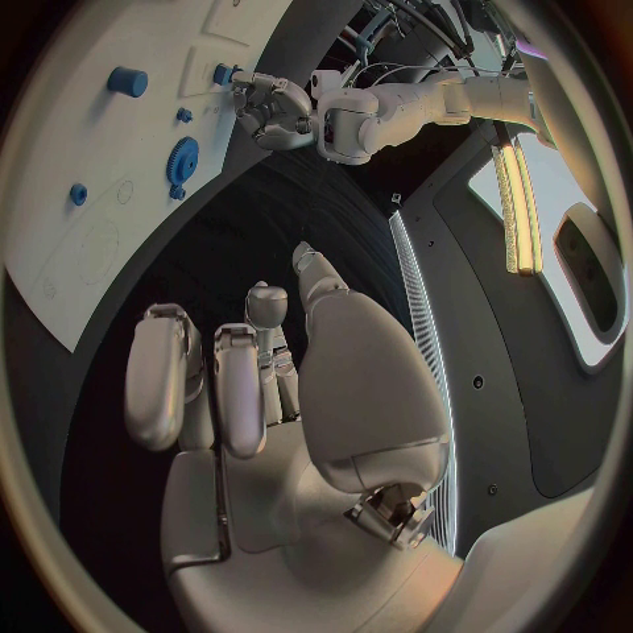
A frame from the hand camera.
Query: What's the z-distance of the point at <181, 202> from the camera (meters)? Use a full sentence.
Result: The range from the camera to the point at <181, 202> is 0.25 meters.
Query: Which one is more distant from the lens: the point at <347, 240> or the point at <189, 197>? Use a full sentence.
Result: In this photo, of the point at <347, 240> and the point at <189, 197>, the more distant one is the point at <347, 240>.
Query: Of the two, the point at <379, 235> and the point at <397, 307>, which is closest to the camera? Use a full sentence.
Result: When the point at <379, 235> and the point at <397, 307> are compared by distance to the camera, the closer is the point at <397, 307>.
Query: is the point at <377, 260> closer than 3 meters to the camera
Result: Yes
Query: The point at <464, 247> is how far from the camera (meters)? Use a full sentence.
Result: The point at <464, 247> has a depth from the camera of 1.40 meters.
